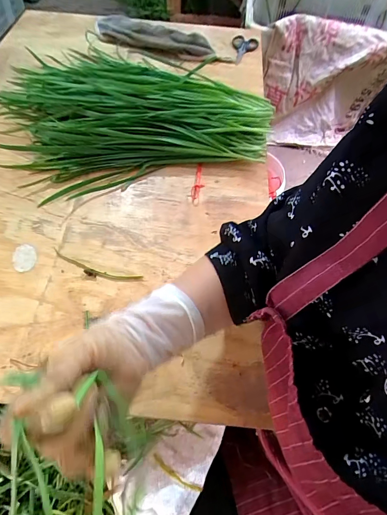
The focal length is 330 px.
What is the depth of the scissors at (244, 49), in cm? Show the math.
Edge pixels: (238, 35), (238, 63)
Physical size parallel to the image plane: about 7.0 cm
Size in the image = 63 - 35 = 28 px
Distance from the camera = focal length * physical size / size in the image = 330 * 7.0 / 28 = 82.5 cm
